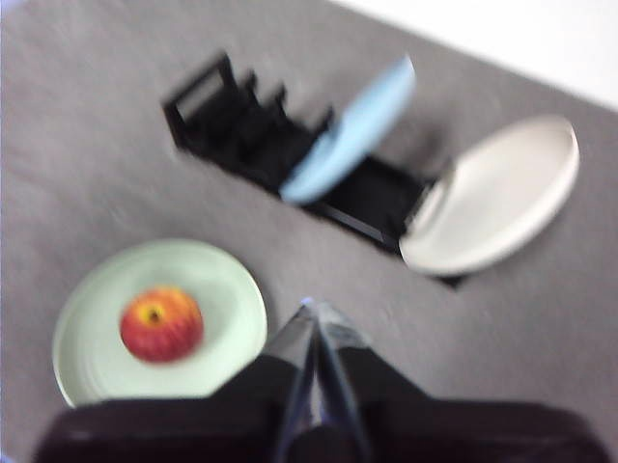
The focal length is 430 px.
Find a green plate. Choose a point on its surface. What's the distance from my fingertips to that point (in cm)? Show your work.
Where the fingertips would meet: at (316, 314), depth ≈ 13.4 cm
Green plate: at (95, 368), depth ≈ 41.9 cm
Ahead = object depth − fingertip depth = 41.9 − 13.4 = 28.5 cm
Right of the fingertips ≈ -21.2 cm
Down from the fingertips ≈ 10.7 cm
Distance = √(ahead² + right² + down²) = √(28.5² + (-21.2)² + 10.7²) = 37.1 cm
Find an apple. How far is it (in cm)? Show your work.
Position in the image: (161, 325)
Edges: (148, 289), (172, 360)
Apparent span = √((172 − 148)² + (360 − 289)²) = 75 px
True span ≈ 6.7 cm
Distance = focal length × true span / apparent span = 430 × 6.7 / 75 = 38.4 cm
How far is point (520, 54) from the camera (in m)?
0.661
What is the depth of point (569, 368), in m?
0.447
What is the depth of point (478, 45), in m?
0.685
